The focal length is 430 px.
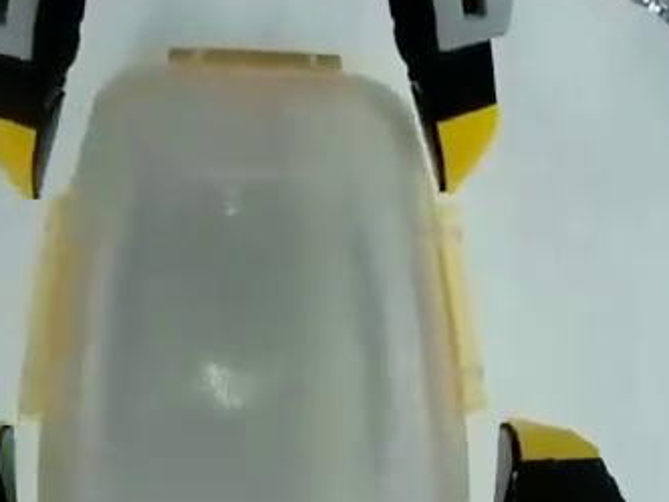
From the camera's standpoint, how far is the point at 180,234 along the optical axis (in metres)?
0.175

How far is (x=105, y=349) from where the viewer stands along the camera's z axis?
150 mm

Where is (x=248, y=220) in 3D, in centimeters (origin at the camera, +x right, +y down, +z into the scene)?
(-3.7, -1.3, 18.4)

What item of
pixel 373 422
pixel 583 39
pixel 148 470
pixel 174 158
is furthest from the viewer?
pixel 583 39

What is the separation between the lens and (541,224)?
236 millimetres

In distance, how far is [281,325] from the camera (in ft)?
0.557

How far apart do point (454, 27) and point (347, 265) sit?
0.384 feet

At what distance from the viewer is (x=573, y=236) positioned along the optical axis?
0.240 meters

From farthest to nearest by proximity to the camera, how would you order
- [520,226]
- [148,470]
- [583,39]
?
[583,39], [520,226], [148,470]

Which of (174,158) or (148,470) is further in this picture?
(174,158)

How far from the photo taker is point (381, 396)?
16.8cm

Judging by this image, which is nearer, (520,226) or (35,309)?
(35,309)

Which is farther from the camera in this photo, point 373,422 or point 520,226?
point 520,226

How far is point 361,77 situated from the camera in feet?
0.807

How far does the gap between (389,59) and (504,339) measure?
186 mm

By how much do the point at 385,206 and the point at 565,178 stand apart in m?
0.149

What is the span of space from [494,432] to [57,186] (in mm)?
242

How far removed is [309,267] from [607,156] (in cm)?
26.7

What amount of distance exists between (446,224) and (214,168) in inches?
4.70

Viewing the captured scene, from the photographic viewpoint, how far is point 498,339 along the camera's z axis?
0.200m

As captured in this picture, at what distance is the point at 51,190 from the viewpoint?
0.570 feet

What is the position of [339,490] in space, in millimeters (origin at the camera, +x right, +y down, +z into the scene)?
(6, 95, 151)

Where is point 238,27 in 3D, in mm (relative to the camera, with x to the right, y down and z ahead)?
(-58, -146, 246)
